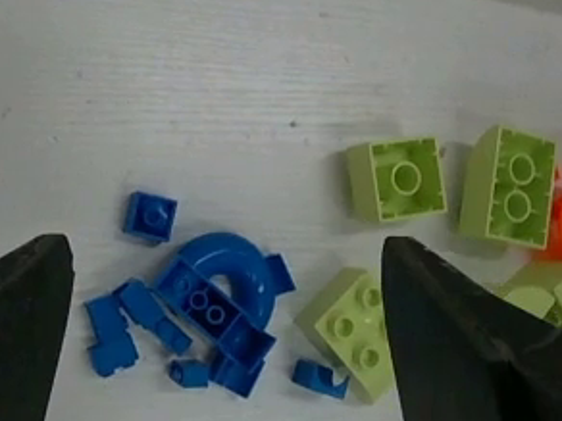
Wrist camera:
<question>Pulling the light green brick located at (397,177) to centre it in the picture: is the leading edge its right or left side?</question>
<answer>left</answer>
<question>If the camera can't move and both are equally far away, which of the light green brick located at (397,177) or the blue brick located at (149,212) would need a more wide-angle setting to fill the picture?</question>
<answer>the light green brick</answer>
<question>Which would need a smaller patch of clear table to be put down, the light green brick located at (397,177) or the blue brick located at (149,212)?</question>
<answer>the blue brick</answer>
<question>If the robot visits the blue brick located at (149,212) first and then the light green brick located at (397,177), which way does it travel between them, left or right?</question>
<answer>right</answer>
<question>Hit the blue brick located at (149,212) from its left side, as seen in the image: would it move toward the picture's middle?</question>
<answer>yes</answer>
